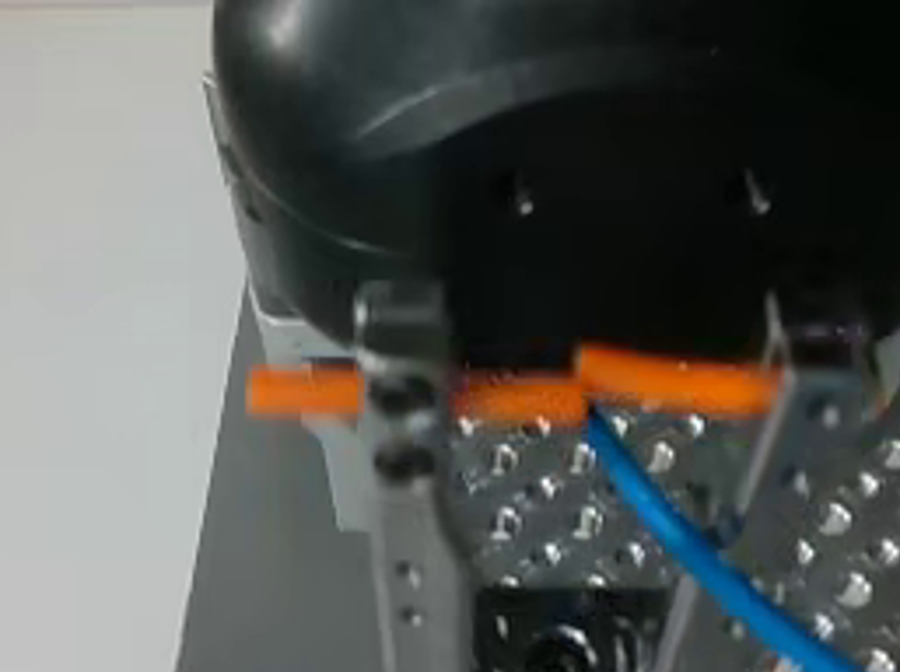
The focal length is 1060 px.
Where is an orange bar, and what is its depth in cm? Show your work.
Position in the image: (667, 383)
Endpoints: (578, 371), (776, 395)
Span in pixels = √((776 − 578)² + (395 − 371)²) = 199 px
Physical span ≈ 1.3 cm
Distance from the camera = focal length × physical span / span in pixels = 1060 × 1.3 / 199 = 6.9 cm
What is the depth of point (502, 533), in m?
0.257
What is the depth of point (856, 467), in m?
0.270
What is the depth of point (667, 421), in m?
0.278
